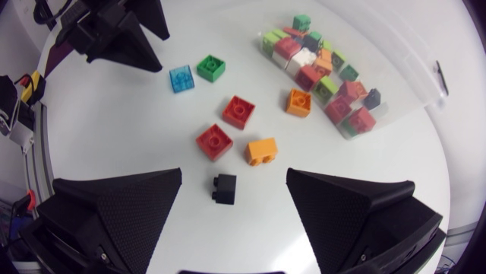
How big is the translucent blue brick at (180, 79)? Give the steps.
Real size ≈ 3.1 cm
Edges: (171, 82), (192, 76)
Size in pixels = √((192 − 171)² + (82 − 76)²) = 22 px
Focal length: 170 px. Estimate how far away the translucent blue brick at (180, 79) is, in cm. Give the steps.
Depth = focal length × real size / size in pixels = 170 × 3.1 / 22 = 24.0 cm
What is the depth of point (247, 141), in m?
0.225
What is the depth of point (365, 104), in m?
0.170
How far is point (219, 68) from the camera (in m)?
0.242
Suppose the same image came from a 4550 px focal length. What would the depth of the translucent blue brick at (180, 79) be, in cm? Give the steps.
Depth = focal length × real size / size in pixels = 4550 × 3.1 / 22 = 641.1 cm
